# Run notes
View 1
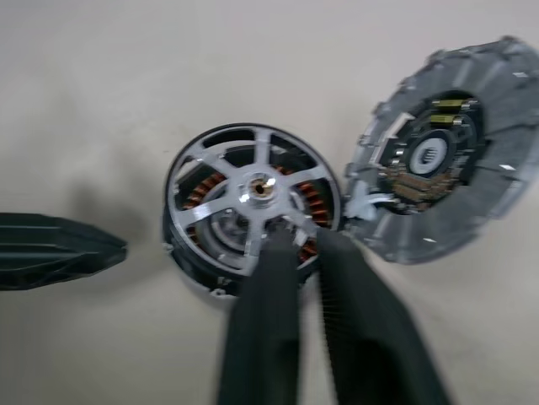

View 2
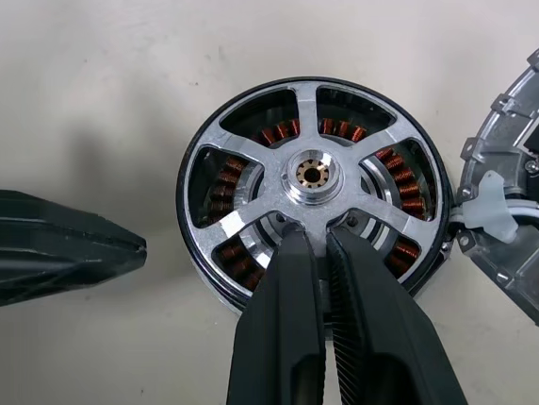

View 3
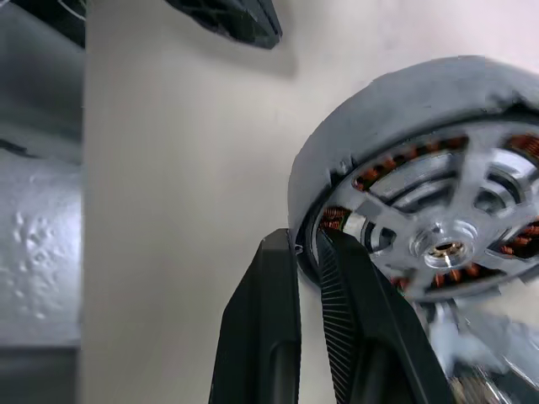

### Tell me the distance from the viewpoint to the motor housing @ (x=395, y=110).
0.071m

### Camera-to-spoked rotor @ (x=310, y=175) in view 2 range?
0.106m

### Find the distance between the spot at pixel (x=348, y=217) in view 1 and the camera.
0.154m

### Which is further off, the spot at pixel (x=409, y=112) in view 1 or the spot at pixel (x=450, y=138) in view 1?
the spot at pixel (x=409, y=112) in view 1

